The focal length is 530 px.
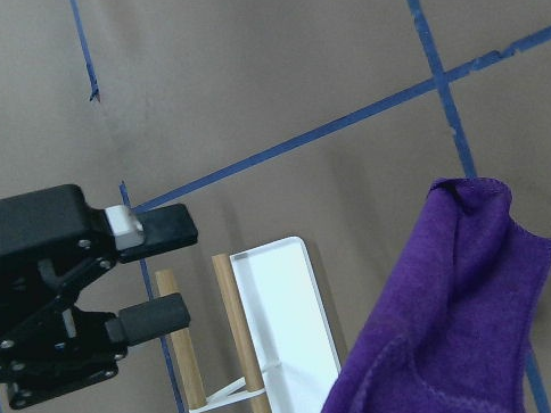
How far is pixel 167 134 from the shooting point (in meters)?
0.617

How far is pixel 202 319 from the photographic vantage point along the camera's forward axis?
1.992 feet

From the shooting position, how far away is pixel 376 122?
48.0cm

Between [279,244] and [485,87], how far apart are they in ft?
0.797

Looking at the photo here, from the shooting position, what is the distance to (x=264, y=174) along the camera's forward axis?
1.799 ft

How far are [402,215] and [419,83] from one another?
11.6cm

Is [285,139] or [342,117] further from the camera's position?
[285,139]

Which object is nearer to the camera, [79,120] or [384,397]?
[384,397]

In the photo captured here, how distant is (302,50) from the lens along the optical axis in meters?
0.516

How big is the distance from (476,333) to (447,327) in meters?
0.018

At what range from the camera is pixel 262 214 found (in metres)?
0.553

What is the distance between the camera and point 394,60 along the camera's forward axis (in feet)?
1.534

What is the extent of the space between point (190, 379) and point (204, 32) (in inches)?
14.24

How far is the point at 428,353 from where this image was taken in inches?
10.28

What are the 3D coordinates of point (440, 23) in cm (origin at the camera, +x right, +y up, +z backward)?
(13.8, 15.4, -44.4)

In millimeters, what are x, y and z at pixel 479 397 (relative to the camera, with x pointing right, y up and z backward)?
(100, -94, -255)

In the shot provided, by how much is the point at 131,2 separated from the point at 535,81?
460mm

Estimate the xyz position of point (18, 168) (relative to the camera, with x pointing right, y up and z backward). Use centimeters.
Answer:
(-37.5, 5.5, -77.6)

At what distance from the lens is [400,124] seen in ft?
1.537

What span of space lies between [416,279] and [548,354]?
20.7 cm

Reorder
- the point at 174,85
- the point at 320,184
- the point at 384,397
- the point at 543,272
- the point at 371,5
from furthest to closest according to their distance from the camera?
the point at 174,85 > the point at 320,184 > the point at 371,5 > the point at 543,272 > the point at 384,397

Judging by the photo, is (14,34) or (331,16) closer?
(331,16)

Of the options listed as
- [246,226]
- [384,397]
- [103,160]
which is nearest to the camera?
[384,397]
